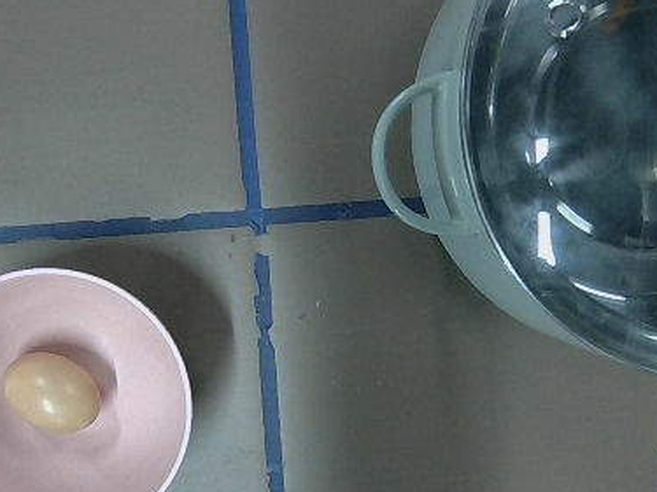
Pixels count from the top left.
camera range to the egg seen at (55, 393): 44 cm
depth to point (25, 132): 47 cm
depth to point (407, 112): 48 cm
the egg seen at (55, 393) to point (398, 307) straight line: 20 cm
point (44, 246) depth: 47 cm
